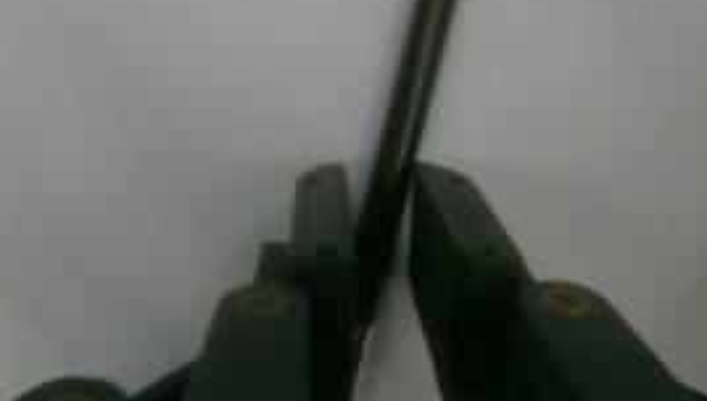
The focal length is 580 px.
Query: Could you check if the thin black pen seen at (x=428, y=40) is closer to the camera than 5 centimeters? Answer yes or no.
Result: No.
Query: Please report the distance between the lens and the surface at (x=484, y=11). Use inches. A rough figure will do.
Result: 4
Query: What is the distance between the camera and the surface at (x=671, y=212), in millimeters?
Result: 118
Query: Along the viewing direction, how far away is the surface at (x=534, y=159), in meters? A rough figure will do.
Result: 0.12
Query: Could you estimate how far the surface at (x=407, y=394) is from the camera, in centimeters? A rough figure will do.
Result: 12
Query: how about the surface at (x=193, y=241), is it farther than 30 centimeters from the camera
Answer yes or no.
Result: No.
